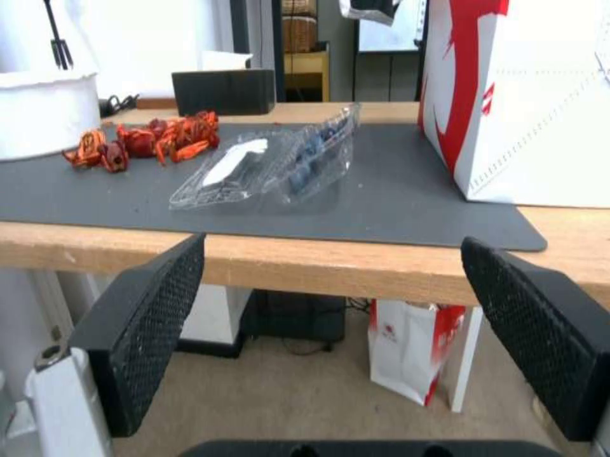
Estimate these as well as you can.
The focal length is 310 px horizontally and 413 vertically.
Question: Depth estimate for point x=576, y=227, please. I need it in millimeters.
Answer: 279mm

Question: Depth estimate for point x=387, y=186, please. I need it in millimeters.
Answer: 360mm

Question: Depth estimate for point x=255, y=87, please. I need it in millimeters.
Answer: 722mm

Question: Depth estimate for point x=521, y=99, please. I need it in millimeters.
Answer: 283mm

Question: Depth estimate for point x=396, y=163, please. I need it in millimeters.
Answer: 423mm

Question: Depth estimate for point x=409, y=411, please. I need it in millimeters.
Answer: 1059mm

